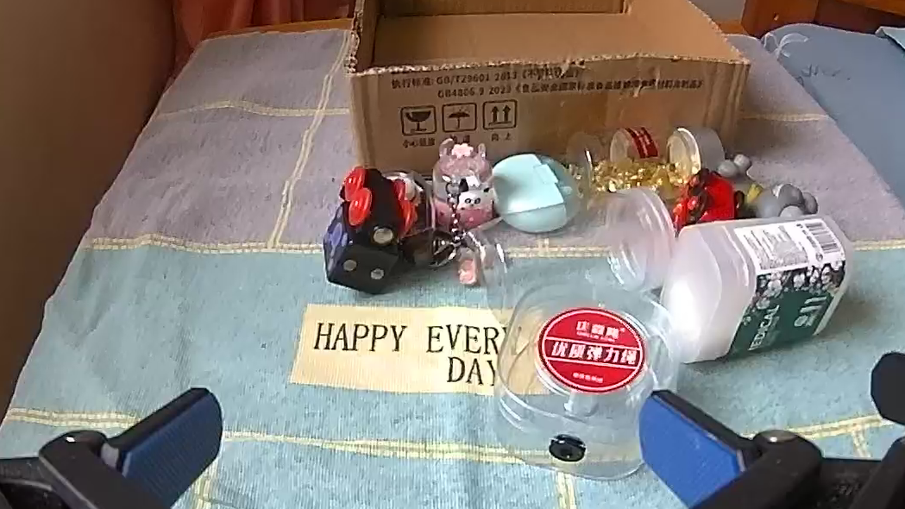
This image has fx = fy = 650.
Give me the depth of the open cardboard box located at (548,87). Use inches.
It's 14.2 in away.
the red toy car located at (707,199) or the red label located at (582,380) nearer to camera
It's the red label.
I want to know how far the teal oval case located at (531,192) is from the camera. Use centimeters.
Roughly 35.5 cm from the viewpoint.
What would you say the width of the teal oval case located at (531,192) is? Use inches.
Looks like 1.8 in.
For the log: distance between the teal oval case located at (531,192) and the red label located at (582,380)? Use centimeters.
14.2 cm
